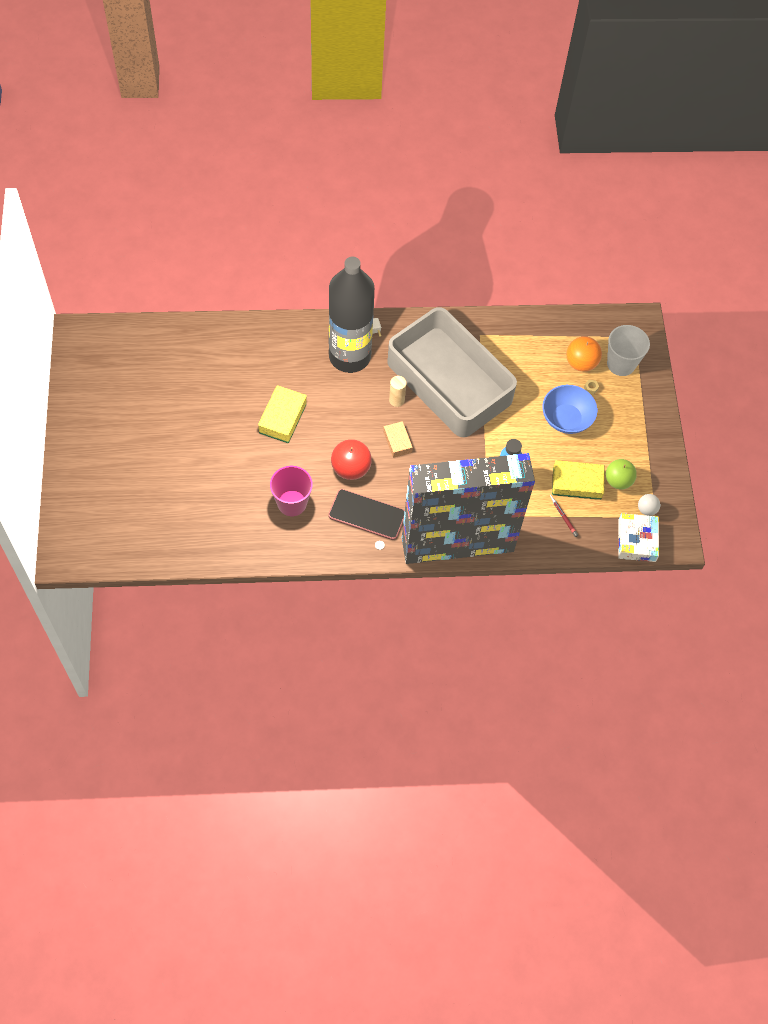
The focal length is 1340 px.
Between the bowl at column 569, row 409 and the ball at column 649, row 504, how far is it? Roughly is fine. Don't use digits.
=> twenty-seven centimetres
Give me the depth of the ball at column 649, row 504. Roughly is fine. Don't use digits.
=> two hundred fifty-nine centimetres
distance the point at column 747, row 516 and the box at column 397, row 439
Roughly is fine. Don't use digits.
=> one hundred thirteen centimetres
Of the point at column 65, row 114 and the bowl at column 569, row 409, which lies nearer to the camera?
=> the bowl at column 569, row 409
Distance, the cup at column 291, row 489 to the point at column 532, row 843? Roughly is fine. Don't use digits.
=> ninety-nine centimetres
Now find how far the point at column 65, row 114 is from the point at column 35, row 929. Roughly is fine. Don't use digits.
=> two hundred twenty-seven centimetres
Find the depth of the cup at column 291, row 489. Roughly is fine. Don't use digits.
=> two hundred sixty-two centimetres
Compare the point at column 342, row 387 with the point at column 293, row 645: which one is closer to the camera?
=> the point at column 342, row 387
